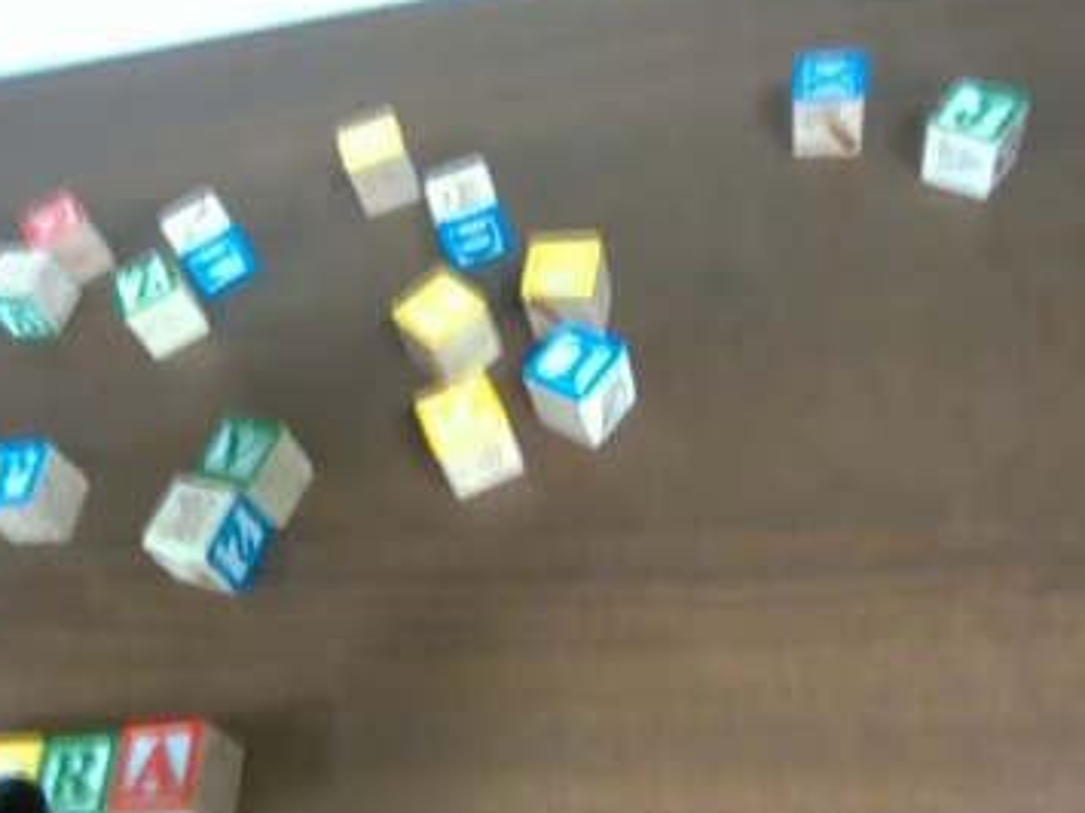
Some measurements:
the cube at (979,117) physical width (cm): 4
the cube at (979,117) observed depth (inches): 16
